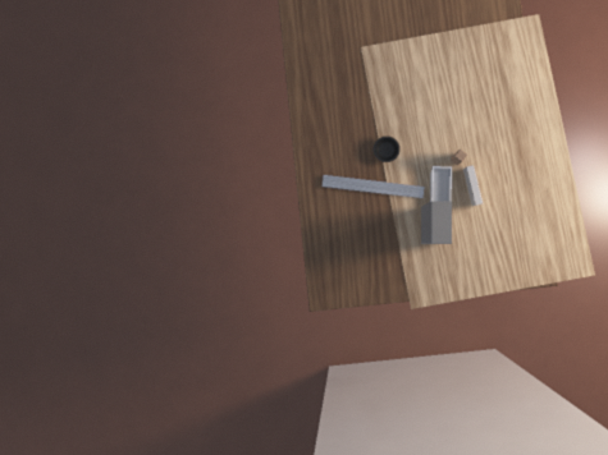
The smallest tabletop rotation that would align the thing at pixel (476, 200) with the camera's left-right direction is 78°.
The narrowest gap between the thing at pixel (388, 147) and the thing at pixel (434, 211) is 12 cm.
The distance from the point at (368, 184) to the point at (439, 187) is 16 cm.
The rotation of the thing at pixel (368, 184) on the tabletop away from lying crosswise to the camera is 7°.
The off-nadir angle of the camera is 6°.
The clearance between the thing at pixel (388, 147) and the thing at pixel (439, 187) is 8 cm.
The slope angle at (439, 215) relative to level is 0°.
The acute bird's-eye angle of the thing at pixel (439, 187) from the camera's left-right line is 88°.
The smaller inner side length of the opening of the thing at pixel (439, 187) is 4 cm.
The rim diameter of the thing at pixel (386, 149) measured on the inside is 5 cm.
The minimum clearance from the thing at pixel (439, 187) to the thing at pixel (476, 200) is 3 cm.
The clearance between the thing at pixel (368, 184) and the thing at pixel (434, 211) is 2 cm.
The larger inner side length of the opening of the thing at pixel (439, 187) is 8 cm.
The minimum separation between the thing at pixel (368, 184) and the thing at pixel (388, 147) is 4 cm.
